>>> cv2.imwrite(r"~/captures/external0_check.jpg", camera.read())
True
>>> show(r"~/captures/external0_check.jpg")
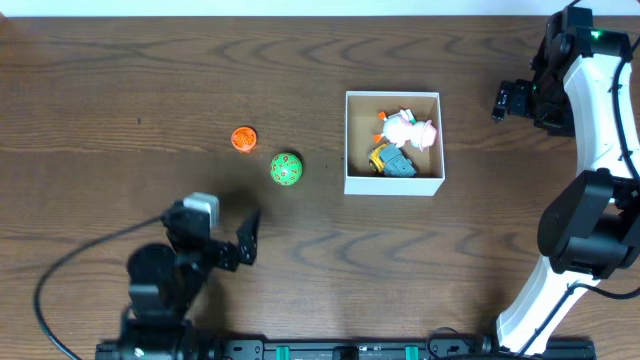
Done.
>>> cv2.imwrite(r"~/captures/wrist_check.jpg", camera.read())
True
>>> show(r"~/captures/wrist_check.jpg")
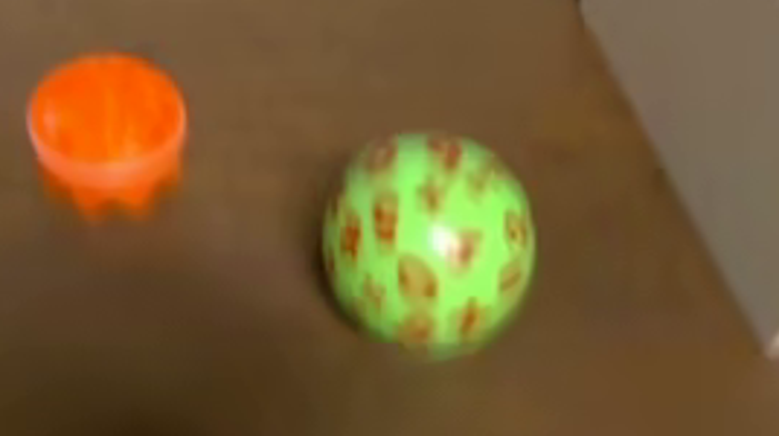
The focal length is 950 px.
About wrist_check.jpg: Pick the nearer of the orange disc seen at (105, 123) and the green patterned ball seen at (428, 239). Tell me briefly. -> I'd say the green patterned ball.
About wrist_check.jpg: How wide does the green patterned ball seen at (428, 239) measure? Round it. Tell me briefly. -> Just about 0.06 metres.
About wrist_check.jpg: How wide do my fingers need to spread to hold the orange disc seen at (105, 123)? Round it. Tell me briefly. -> Close to 0.05 metres.
